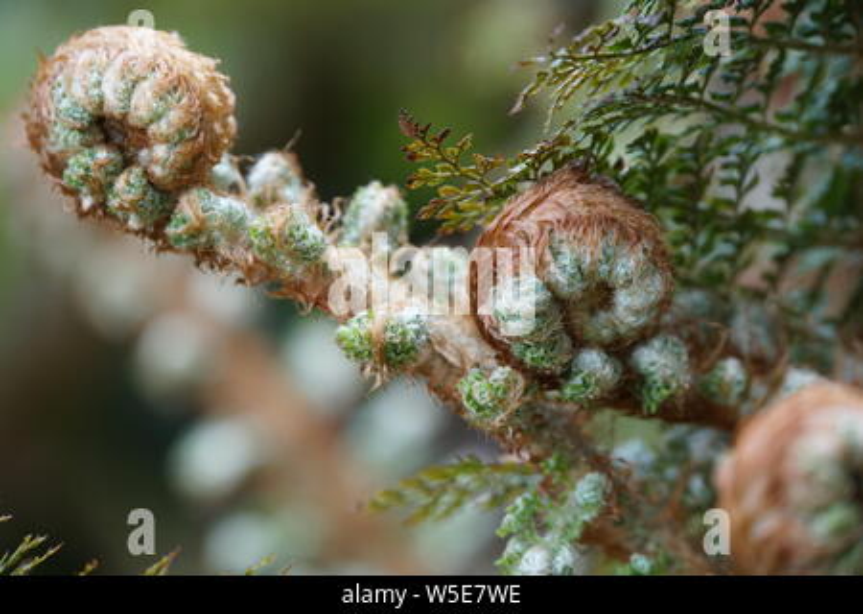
Width of the cluster of green buds @ (553,530) please. [mm]
13 millimetres

